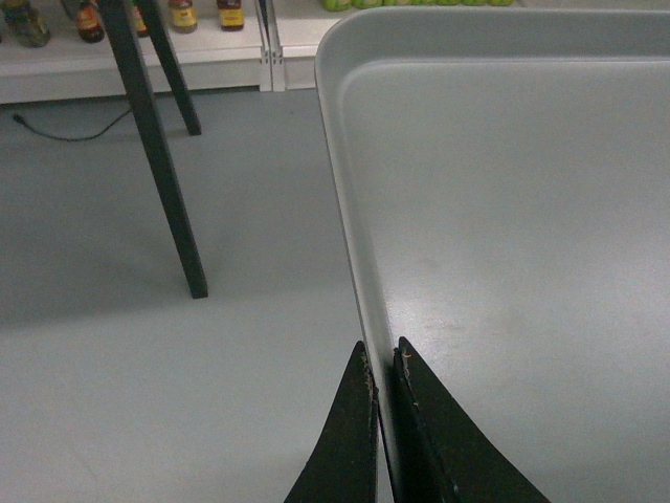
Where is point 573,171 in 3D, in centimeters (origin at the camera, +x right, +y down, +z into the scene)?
(7.8, -2.9, 14.0)

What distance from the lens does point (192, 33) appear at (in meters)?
1.298

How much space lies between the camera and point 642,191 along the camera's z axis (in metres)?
0.139

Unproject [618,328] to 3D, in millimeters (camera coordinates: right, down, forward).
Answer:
(75, 19, 112)

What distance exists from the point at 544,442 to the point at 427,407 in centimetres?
4.2

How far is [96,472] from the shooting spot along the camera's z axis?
812 mm

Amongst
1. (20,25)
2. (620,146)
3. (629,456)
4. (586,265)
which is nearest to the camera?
(629,456)

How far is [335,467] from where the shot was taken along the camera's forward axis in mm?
63

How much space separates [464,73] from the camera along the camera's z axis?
16.0cm

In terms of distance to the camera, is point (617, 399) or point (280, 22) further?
point (280, 22)

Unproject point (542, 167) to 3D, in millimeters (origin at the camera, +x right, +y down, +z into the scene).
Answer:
(67, -30, 139)

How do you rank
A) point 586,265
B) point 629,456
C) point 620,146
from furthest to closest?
1. point 620,146
2. point 586,265
3. point 629,456

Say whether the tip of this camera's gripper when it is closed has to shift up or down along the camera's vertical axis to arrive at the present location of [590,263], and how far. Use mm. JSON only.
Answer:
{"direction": "up", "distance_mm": 21}

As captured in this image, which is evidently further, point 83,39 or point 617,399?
point 83,39

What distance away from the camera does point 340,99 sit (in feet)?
0.483

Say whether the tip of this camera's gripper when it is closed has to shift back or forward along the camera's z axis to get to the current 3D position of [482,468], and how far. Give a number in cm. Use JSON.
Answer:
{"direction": "back", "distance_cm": 3.8}

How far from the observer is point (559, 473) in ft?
0.308

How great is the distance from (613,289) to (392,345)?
68mm

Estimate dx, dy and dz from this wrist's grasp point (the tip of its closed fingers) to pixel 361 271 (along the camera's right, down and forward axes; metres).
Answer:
(-0.003, -0.019, 0.009)

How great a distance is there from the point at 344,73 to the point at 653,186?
4.48 inches

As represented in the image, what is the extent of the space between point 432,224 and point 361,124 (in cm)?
4.5

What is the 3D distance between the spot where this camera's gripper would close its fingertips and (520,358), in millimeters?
37

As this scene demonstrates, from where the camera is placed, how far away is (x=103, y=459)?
2.701ft

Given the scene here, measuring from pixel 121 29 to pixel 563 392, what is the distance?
0.766 meters

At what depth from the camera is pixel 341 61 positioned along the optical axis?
149mm

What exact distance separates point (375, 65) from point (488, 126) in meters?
0.048

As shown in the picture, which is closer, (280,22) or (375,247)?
(375,247)
